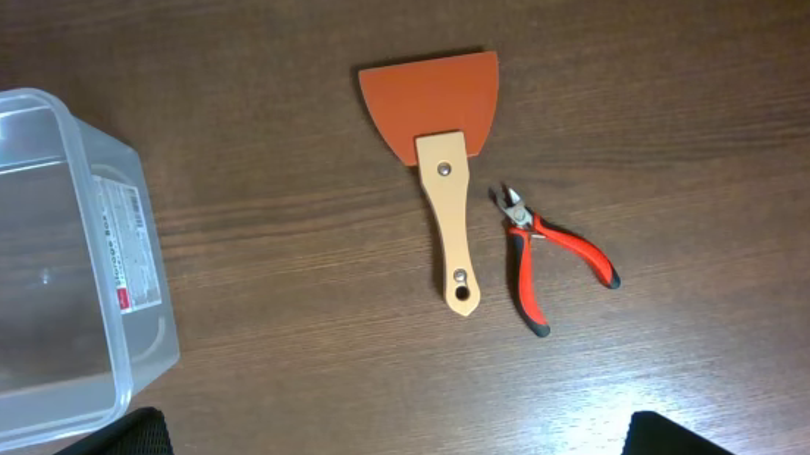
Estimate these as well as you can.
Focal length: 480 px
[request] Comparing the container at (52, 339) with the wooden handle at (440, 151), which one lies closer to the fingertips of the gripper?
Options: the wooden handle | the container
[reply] the wooden handle
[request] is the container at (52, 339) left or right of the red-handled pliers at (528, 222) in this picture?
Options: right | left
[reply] left
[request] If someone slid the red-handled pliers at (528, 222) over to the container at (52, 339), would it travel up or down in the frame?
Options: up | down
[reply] down
